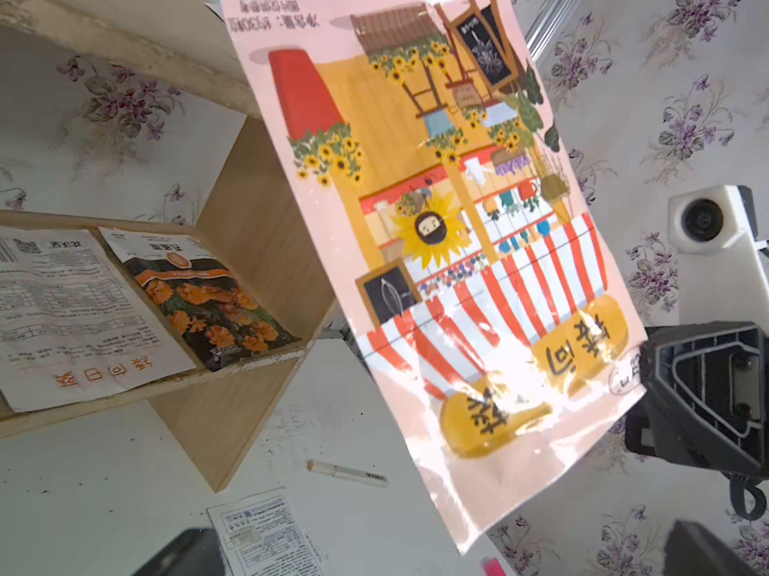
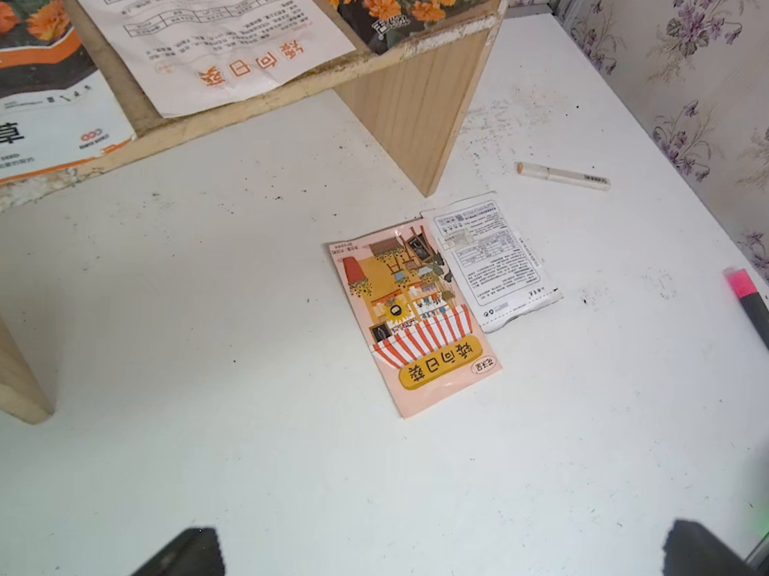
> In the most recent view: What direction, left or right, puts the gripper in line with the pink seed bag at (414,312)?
Left
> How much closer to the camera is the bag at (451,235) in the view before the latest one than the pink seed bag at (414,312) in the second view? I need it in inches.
10.7 inches
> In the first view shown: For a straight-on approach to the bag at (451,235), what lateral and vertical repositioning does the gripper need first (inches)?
0.1 inches right, 0.8 inches up
